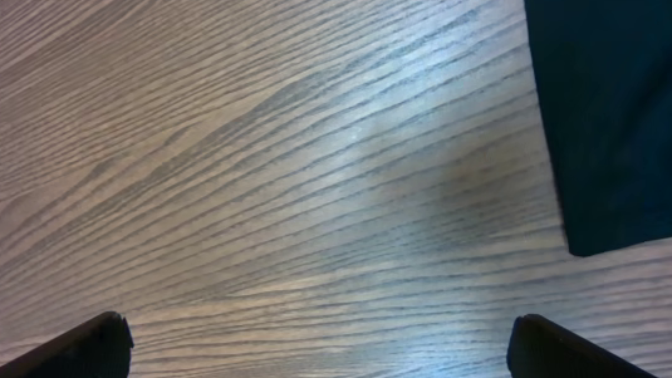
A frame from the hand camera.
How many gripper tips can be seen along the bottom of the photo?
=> There are two gripper tips.
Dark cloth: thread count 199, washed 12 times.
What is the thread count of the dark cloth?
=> 199
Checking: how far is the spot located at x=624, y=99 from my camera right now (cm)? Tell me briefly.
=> That's 20.1 cm.
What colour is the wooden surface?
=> Brown
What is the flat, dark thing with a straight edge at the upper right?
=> It looks like a piece of dark cloth.
